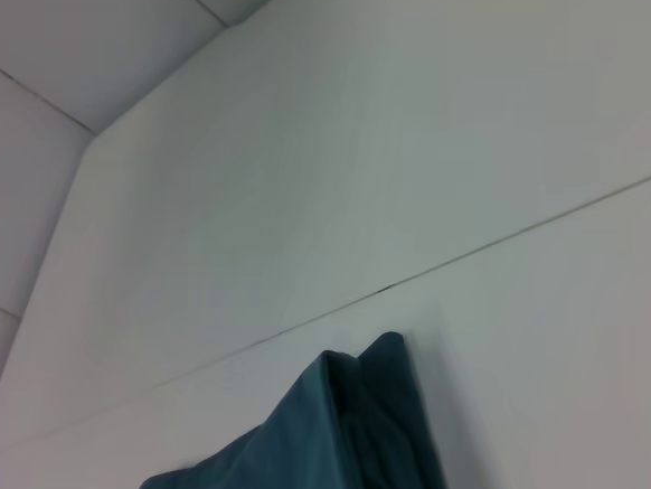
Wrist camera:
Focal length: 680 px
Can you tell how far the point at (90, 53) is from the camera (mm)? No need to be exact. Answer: 1166
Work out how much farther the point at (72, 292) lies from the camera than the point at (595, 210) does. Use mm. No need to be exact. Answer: 562
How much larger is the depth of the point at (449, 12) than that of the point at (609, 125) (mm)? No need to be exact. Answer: 205
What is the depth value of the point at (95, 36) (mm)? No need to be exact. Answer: 1137
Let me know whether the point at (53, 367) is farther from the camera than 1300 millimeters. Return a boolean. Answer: false
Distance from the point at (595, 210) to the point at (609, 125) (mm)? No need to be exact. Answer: 65
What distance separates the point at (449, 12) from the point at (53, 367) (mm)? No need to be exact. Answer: 644
